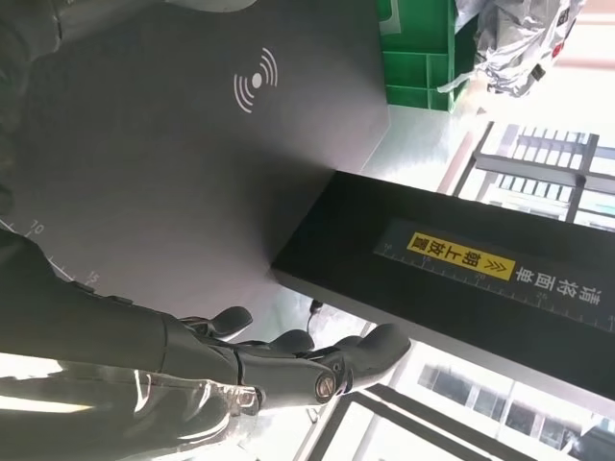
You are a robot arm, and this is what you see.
the spot at pixel column 181, row 124 distance to camera: 288 mm.
the spot at pixel column 297, row 156 distance to camera: 418 mm.
the spot at pixel column 507, row 225 distance to camera: 384 mm.
the spot at pixel column 363, row 257 distance to camera: 405 mm.
the spot at pixel column 77, row 157 distance to camera: 230 mm.
the spot at pixel column 430, row 222 distance to camera: 409 mm.
